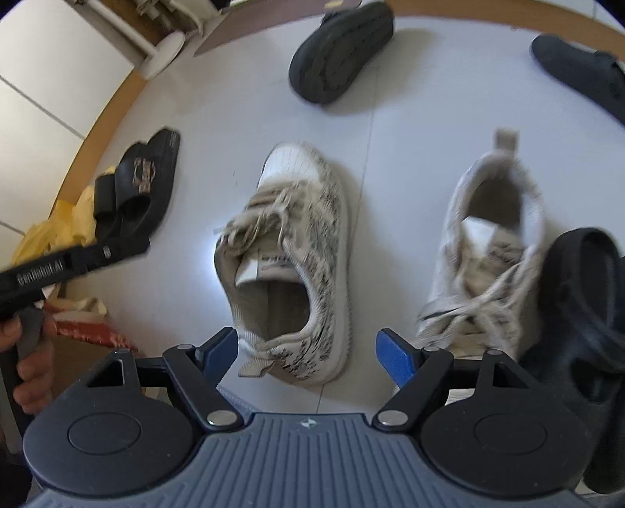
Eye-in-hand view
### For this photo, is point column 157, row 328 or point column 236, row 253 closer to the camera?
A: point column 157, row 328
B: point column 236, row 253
B

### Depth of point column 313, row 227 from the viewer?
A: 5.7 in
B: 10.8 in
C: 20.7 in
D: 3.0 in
B

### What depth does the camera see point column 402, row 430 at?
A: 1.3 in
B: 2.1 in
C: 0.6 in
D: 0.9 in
B

